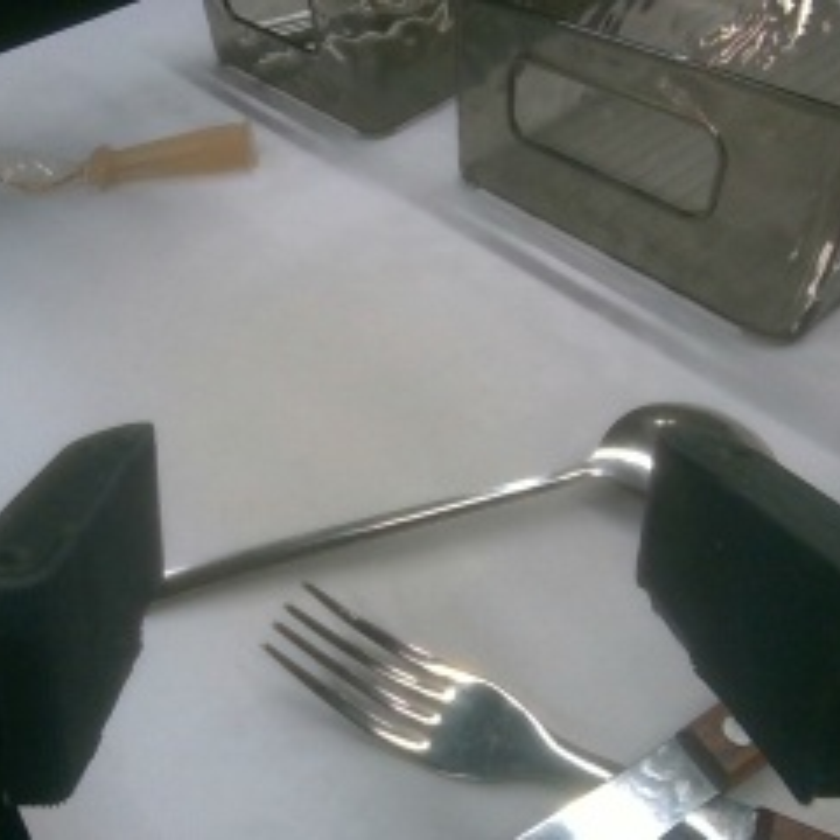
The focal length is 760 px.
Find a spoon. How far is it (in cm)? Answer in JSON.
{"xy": [617, 463], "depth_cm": 20.6}
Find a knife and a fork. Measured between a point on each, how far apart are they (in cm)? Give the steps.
Knife: at (663, 792), depth ~ 15.1 cm
Fork: at (421, 705), depth ~ 17.7 cm
Offset in the image plane ~ 4.6 cm
Depth offset = 17.7 - 15.1 = 2.6 cm
Distance = sqrt(offset in the image plane**2 + depth offset**2) = sqrt(4.6**2 + 2.6**2) = 5.3 cm
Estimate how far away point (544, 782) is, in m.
0.163
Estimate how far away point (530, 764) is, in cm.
16.4
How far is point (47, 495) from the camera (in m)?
0.080
